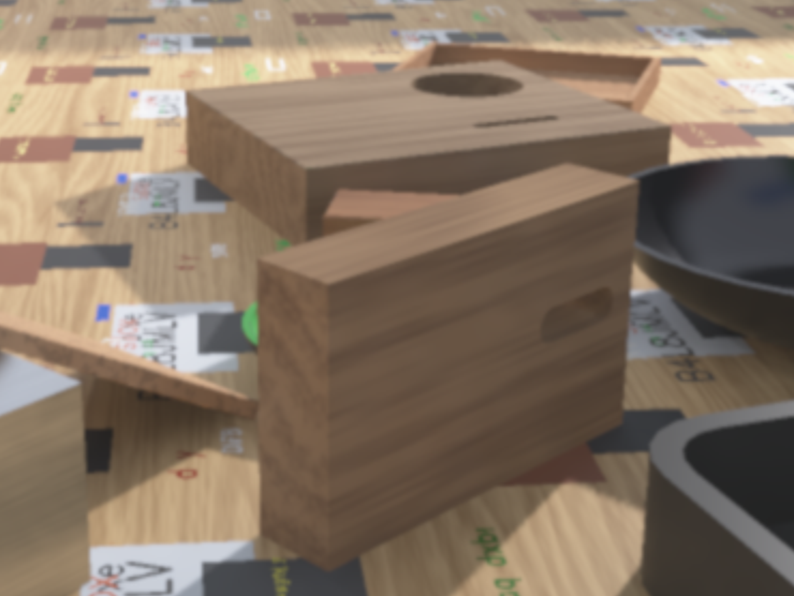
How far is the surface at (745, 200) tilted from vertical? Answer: 44 degrees
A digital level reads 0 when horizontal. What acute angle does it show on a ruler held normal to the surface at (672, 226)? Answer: 48 degrees
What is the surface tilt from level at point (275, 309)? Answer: 90 degrees
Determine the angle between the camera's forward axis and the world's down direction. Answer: 69 degrees
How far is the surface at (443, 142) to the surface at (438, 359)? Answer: 24.2cm
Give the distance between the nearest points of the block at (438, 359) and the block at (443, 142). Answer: 14.9cm
